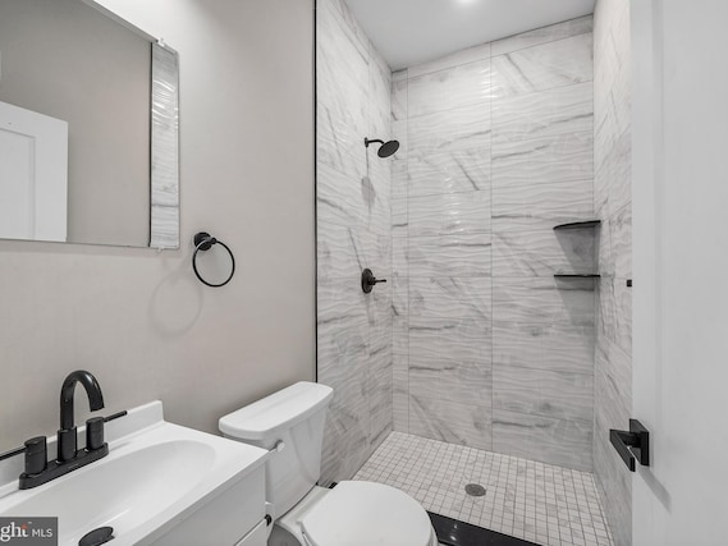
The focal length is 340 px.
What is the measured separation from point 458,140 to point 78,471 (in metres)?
2.36

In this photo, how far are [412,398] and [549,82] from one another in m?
2.25

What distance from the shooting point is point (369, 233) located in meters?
2.15

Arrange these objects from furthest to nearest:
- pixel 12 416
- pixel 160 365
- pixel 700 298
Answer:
pixel 160 365 → pixel 12 416 → pixel 700 298

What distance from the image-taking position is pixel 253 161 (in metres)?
1.30

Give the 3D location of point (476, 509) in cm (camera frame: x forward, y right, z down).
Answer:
(167, 57, 119)

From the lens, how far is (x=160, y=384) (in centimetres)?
99

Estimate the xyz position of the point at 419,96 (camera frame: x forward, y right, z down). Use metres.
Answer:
(2.39, 0.40, -1.26)

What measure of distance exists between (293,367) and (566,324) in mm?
1596

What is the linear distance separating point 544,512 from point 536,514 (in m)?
0.05

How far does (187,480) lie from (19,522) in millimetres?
275

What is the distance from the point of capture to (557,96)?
1.98m

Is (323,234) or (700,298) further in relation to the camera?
(323,234)

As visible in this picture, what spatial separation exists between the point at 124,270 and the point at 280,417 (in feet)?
2.05

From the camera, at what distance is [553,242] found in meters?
1.98

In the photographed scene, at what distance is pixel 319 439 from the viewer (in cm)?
129

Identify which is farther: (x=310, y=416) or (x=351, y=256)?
(x=351, y=256)

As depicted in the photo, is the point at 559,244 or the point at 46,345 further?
the point at 559,244

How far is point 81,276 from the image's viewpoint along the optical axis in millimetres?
841

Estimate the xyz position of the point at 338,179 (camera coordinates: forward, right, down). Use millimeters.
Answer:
(1825, -132, -503)

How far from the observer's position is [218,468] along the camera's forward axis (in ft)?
2.49

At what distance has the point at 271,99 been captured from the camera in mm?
1394

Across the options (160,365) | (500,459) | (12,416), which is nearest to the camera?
(12,416)
